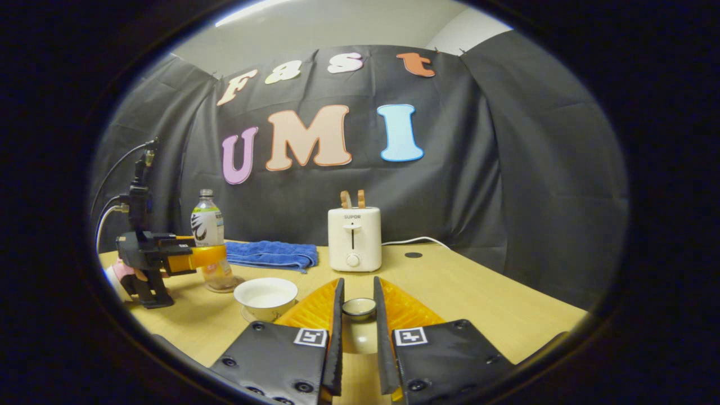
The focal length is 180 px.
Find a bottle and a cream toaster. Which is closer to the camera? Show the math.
Bottle: pixel (206, 225), depth ≈ 23.5 cm
Cream toaster: pixel (354, 236), depth ≈ 42.5 cm
Depths: 23.5 < 42.5
Closer to the camera: bottle
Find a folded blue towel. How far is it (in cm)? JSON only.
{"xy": [271, 254], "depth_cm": 46.9}
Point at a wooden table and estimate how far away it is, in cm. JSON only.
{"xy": [478, 292], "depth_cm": 25.6}
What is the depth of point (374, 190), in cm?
74.9
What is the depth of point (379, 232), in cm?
44.0
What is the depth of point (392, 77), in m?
0.703
